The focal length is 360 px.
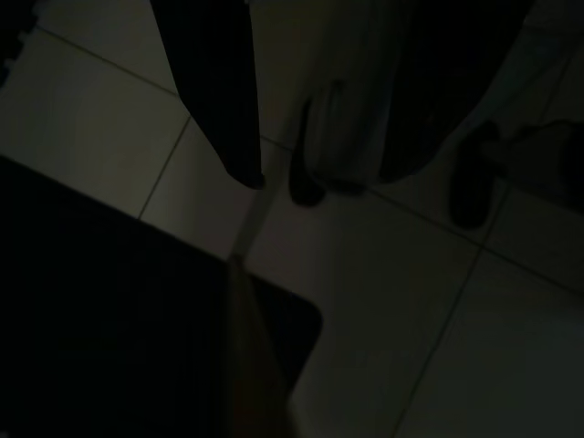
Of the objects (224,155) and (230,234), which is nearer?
(224,155)

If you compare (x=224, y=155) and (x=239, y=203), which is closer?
(x=224, y=155)

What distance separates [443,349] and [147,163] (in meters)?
0.652

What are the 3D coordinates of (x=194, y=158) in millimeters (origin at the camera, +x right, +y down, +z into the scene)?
(-180, -123, 672)

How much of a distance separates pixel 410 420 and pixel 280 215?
46.1 cm

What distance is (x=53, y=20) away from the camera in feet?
2.229

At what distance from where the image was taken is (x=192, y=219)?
0.671 m

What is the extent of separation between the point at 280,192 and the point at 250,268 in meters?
0.149

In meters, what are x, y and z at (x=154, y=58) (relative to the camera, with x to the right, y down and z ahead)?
(-0.256, -0.309, 0.673)

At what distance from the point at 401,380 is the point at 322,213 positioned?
348mm

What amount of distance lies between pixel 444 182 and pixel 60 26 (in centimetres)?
77.4

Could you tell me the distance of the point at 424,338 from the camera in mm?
681

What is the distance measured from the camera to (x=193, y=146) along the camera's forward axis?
672 mm

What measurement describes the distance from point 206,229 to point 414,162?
607mm

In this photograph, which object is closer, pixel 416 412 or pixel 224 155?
pixel 224 155

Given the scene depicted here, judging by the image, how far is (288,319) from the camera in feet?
2.204

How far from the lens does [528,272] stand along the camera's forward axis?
673 millimetres

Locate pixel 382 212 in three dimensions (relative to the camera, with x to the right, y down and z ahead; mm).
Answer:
(166, -24, 671)

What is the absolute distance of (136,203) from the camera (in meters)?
0.673

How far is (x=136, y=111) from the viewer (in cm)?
67.2

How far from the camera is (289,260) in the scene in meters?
0.671
